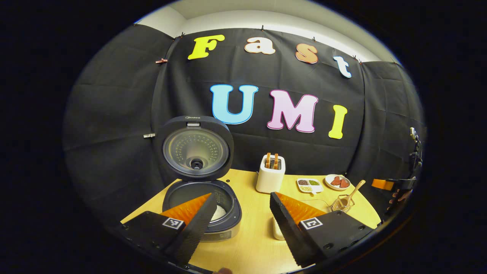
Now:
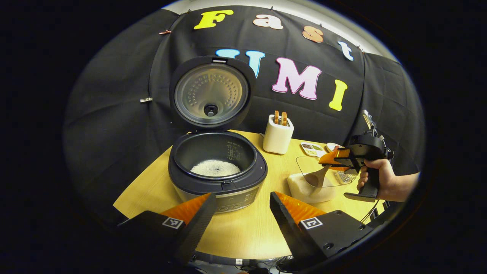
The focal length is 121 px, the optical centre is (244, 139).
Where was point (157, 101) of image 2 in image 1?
[159, 138]
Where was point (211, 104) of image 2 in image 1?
[196, 161]
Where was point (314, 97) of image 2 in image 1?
[312, 130]
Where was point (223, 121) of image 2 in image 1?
[210, 173]
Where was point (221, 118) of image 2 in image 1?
[207, 170]
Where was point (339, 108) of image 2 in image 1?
[340, 136]
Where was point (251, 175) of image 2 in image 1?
[225, 225]
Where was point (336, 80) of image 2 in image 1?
[334, 106]
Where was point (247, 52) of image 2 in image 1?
[240, 87]
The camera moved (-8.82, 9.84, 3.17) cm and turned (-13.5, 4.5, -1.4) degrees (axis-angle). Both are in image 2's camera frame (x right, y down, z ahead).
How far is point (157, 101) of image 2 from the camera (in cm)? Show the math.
In image 1: (159, 138)
Lens distortion: too large to triangulate
Estimated depth ≈ 69.9 cm
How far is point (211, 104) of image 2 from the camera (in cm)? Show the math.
In image 1: (196, 161)
Lens distortion: too large to triangulate
Estimated depth ≈ 33.4 cm
